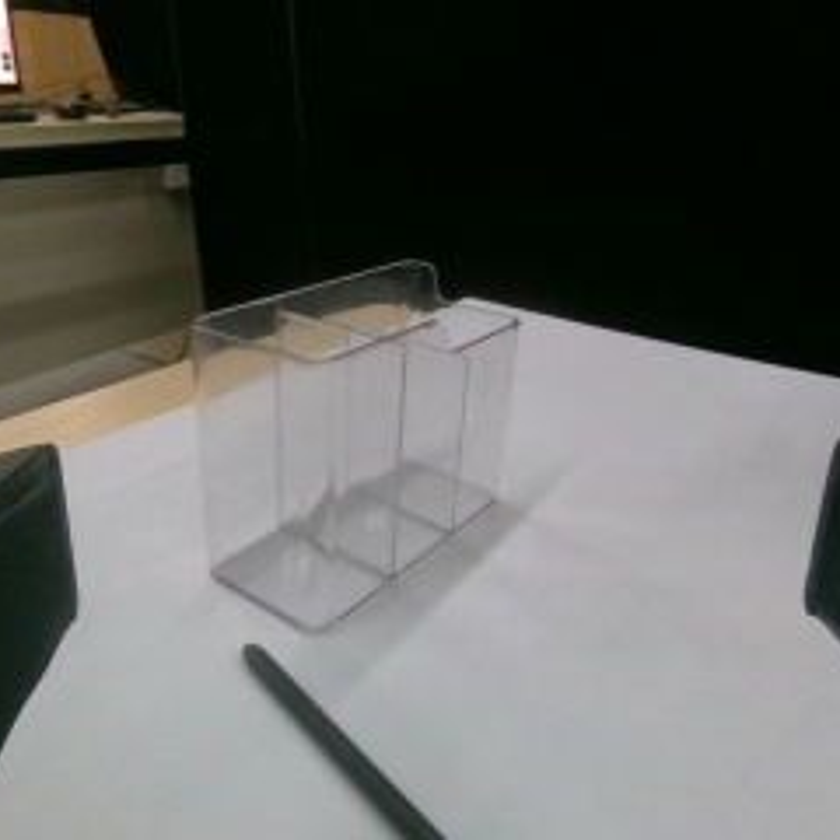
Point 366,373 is 0.090 m above the work surface.
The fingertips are 0.123 m off the work surface.
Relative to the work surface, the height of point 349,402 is 0.082 m.
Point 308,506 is 0.046 m above the work surface.
